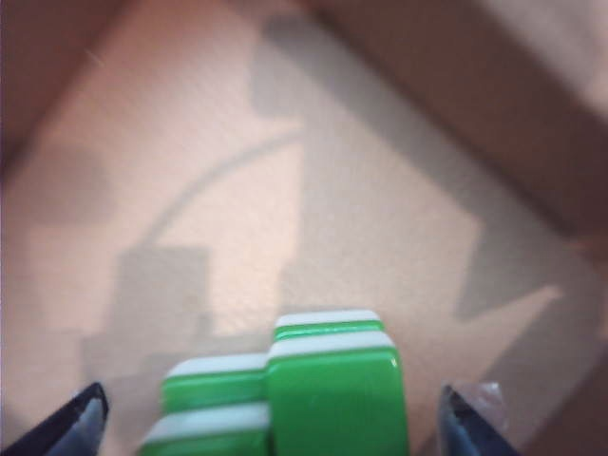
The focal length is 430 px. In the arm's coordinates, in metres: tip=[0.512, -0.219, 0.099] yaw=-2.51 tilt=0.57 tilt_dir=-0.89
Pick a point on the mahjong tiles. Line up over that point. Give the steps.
Mahjong tiles: pixel (314, 389)
Going straight down, the gripper lands at: (270, 400)
Error right in the picture ~ 0.010 m
Error up in the picture ~ 0.002 m
Picture right, in the arm's axes = (cos(yaw), sin(yaw)) = (cos(-2.51), sin(-2.51)) = (-0.807, -0.590)
Picture up, in the arm's axes = (-sin(yaw), cos(yaw)) = (0.590, -0.807)
Move = error right * picture right + error up * picture up = 0.010 * (-0.807, -0.590) + 0.002 * (0.590, -0.807) = (-0.007, -0.008) m
New position = tip + move = (0.512, -0.219) + (-0.007, -0.008) = (0.505, -0.227) m
Length of the move = sqrt((-0.007)**2 + (-0.008)**2) = 0.011 m
Lined up to begin with (within 0.02 m)? 0.011 < 0.02, so yes
